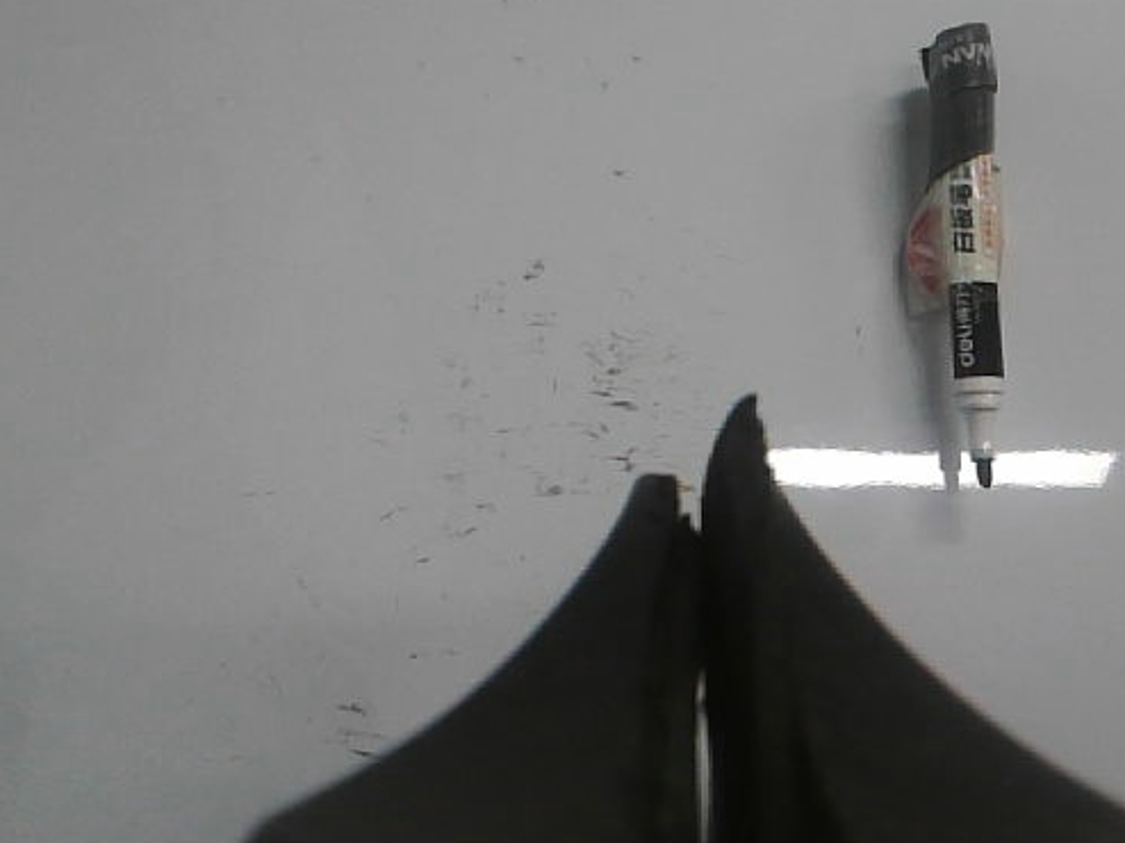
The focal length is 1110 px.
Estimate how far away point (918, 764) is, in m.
0.068
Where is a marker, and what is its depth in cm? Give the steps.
Pixel: (964, 194)
Opposite edges: (952, 28), (957, 406)
Apparent size = √((957 - 952)² + (406 - 28)²) = 378 px
Real size ≈ 11.4 cm
Depth = focal length · real size / apparent size = 1110 · 11.4 / 378 = 33.5 cm
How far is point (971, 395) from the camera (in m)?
0.320
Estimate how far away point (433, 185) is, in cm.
35.0
